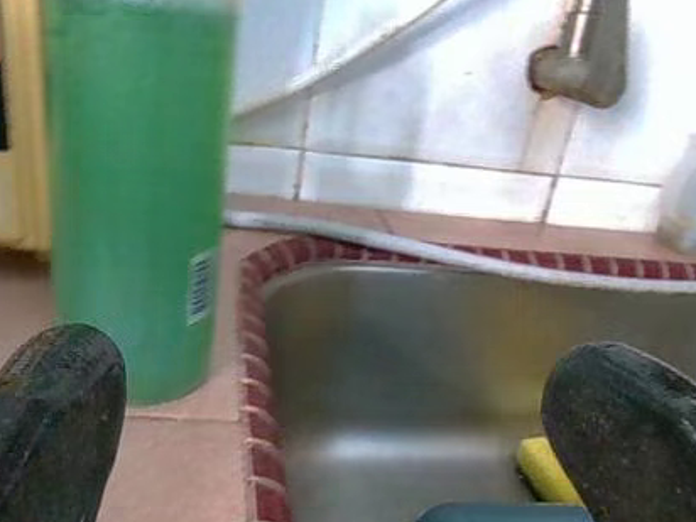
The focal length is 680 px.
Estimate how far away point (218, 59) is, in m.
0.206
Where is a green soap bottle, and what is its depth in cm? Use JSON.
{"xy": [130, 166], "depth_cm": 20.7}
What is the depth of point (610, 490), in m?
0.087
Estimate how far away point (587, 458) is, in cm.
9.2
